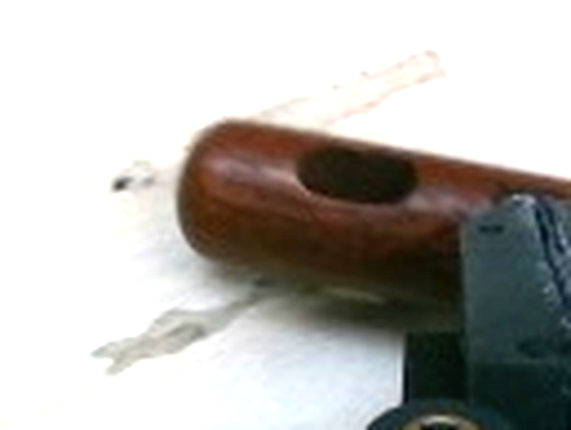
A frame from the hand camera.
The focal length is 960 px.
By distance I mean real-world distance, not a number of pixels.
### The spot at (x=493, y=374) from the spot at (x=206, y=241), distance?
Around 59 mm, point to point.

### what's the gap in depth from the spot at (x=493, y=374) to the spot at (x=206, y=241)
Around 53 mm, I think.

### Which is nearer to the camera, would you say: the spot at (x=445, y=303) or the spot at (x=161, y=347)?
I'd say the spot at (x=445, y=303).

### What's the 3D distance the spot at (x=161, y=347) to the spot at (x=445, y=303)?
43 mm

